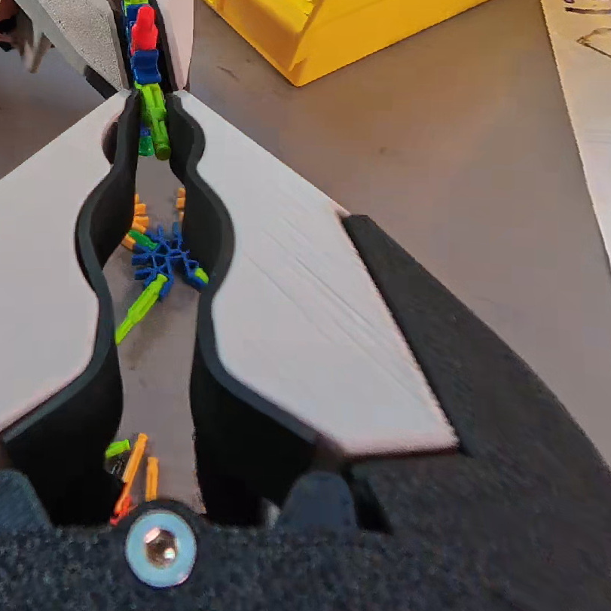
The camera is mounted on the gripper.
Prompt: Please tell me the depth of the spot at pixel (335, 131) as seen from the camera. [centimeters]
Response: It's roughly 32 centimeters from the lens.

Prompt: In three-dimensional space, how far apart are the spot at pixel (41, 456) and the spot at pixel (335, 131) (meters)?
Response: Just about 0.28 meters.

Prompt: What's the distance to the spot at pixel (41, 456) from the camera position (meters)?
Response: The camera is 0.07 meters from the spot at pixel (41, 456).

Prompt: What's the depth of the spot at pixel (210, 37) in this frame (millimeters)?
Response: That's 336 millimeters.

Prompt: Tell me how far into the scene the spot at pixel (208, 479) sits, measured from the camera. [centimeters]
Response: Looks like 23 centimeters.

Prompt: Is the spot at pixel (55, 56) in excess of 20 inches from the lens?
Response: No

